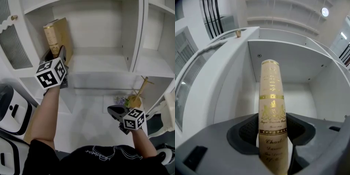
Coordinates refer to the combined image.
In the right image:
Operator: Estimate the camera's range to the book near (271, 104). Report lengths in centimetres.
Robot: 7.8 cm
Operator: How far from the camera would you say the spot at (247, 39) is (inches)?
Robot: 5.4 in
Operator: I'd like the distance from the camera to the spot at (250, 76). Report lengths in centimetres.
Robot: 21.5 cm
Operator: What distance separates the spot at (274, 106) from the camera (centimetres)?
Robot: 7.7 cm
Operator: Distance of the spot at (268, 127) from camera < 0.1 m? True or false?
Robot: True
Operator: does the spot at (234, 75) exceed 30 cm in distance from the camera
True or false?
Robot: False
